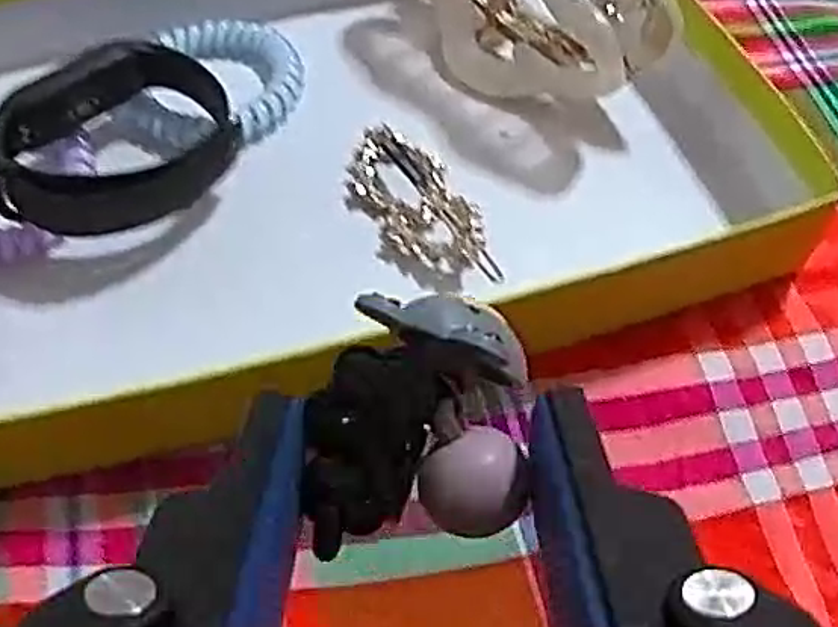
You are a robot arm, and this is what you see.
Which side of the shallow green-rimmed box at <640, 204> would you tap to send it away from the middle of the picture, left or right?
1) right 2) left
2) left
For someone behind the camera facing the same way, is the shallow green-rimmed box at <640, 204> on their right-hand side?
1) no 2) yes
2) yes
